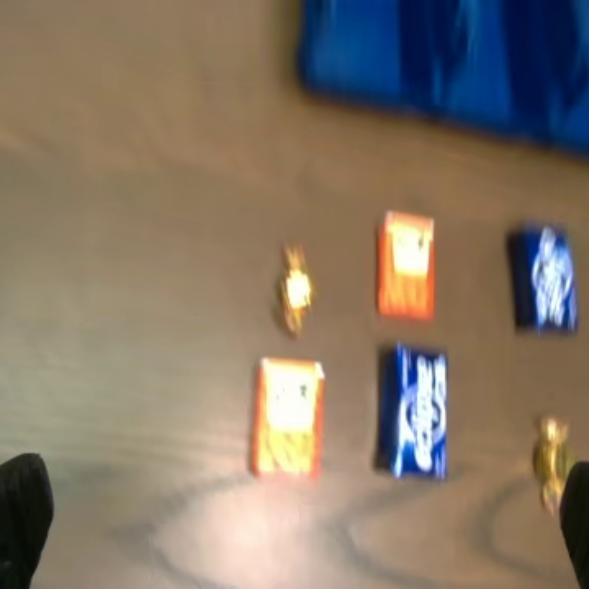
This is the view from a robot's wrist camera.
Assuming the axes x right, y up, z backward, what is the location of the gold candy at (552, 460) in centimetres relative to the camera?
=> (18.1, -11.6, -37.1)
